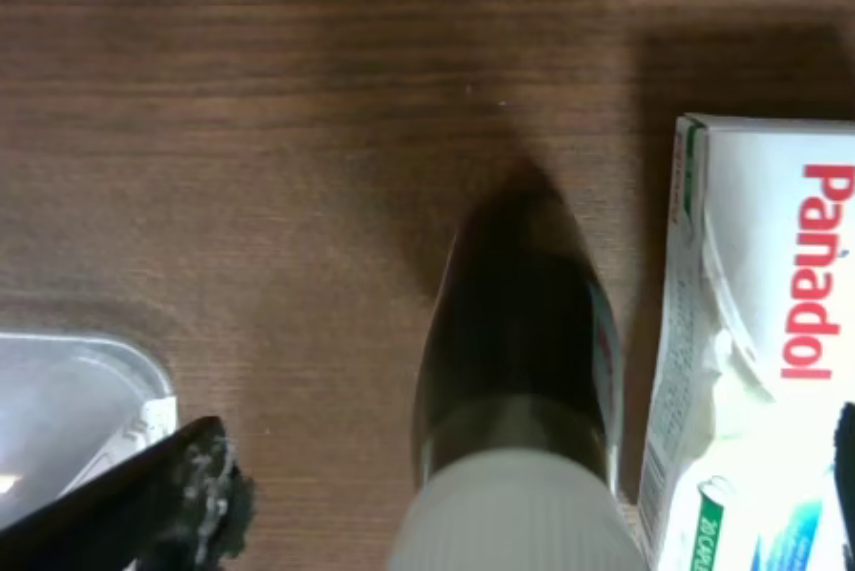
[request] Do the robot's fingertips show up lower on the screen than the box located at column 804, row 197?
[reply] yes
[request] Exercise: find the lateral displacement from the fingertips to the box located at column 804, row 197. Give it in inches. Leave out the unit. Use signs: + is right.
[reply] 2.4
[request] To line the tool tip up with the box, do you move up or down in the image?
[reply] up
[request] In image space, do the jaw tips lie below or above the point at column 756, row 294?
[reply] below
